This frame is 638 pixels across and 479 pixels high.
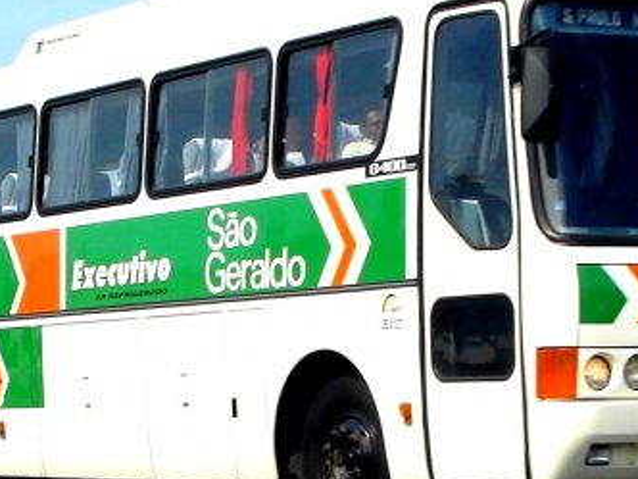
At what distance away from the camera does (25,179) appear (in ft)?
60.4

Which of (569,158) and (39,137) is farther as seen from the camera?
(39,137)

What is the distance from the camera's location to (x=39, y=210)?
18.1 m

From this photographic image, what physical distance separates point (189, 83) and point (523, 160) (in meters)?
4.06

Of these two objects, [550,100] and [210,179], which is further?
[210,179]

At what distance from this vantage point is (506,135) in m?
13.1

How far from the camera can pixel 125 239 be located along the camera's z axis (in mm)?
16819

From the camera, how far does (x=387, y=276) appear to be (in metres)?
14.0

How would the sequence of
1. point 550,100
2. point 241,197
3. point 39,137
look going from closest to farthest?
1. point 550,100
2. point 241,197
3. point 39,137

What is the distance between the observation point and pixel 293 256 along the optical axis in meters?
14.9

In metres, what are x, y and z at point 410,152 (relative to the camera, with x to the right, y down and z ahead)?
(0.54, -0.51, 13.80)

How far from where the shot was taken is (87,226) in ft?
57.0

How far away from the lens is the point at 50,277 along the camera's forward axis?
17859mm

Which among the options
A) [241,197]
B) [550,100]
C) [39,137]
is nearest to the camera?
[550,100]

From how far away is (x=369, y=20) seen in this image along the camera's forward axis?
47.3 feet

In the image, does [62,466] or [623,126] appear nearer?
[623,126]

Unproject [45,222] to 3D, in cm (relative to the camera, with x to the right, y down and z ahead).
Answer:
(-211, -13, 1797)

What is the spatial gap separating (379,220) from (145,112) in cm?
331

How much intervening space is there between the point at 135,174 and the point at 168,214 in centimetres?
62

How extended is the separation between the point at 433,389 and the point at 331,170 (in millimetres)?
1770

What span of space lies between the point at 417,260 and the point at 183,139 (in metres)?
3.16

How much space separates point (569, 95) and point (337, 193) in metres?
1.98

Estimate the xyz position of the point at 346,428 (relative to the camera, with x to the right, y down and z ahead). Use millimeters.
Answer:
(172, 1161, 14413)
